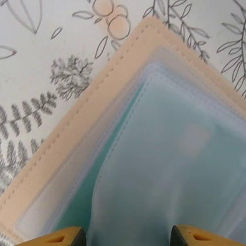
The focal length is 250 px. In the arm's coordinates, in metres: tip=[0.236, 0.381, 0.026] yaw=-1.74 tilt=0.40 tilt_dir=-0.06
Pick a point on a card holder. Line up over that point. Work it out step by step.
Card holder: pixel (70, 119)
Where the gripper would land: (129, 231)
Gap right in the picture ≈ -0.024 m
Gap up in the picture ≈ 0.046 m
Picture right, in the arm's axes = (cos(yaw), sin(yaw)) = (cos(-1.74), sin(-1.74)) = (-0.168, -0.986)
Picture up, in the arm's axes = (-sin(yaw), cos(yaw)) = (0.986, -0.168)
Move = gap right × picture right + gap up × picture up = -0.024 × (-0.168, -0.986) + 0.046 × (0.986, -0.168) = (0.049, 0.016) m
New position = tip + move = (0.236, 0.381) + (0.049, 0.016) = (0.285, 0.397) m
Length of the move = √(0.049² + 0.016²) = 0.052 m
Lined up already (within 0.02 m)? 0.052 ≥ 0.02, so no
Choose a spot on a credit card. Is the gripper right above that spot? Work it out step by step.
Credit card: pixel (72, 208)
Where the gripper would land: (129, 231)
Gap right in the picture ≈ -0.024 m
Gap up in the picture ≈ 0.008 m
Picture right, in the arm's axes = (cos(yaw), sin(yaw)) = (cos(-1.74), sin(-1.74)) = (-0.168, -0.986)
Picture up, in the arm's axes = (-sin(yaw), cos(yaw)) = (0.986, -0.168)
Move = gap right × picture right + gap up × picture up = -0.024 × (-0.168, -0.986) + 0.008 × (0.986, -0.168) = (0.012, 0.022) m
New position = tip + move = (0.236, 0.381) + (0.012, 0.022) = (0.248, 0.403) m
Length of the move = √(0.012² + 0.022²) = 0.025 m
Lined up (within 0.02 m)? 0.025 ≥ 0.02, so no
